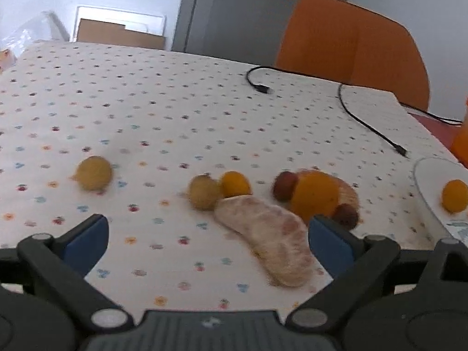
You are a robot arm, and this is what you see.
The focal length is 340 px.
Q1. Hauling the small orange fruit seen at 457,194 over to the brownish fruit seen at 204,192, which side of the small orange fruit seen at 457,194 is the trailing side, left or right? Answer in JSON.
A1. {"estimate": "right"}

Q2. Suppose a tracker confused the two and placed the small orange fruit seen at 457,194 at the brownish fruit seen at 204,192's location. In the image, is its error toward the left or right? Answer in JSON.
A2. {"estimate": "left"}

